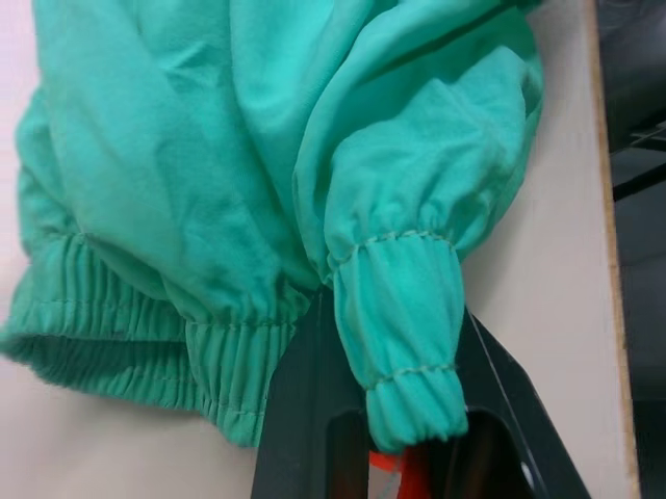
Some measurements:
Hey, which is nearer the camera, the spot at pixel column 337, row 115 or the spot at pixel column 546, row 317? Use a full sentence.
Of the spot at pixel column 337, row 115 and the spot at pixel column 546, row 317, nearest the camera position is the spot at pixel column 337, row 115.
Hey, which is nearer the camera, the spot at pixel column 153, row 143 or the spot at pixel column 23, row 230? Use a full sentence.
Of the spot at pixel column 153, row 143 and the spot at pixel column 23, row 230, nearest the camera position is the spot at pixel column 153, row 143.
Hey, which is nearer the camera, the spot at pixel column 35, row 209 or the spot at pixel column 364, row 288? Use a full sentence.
Of the spot at pixel column 35, row 209 and the spot at pixel column 364, row 288, nearest the camera position is the spot at pixel column 364, row 288.
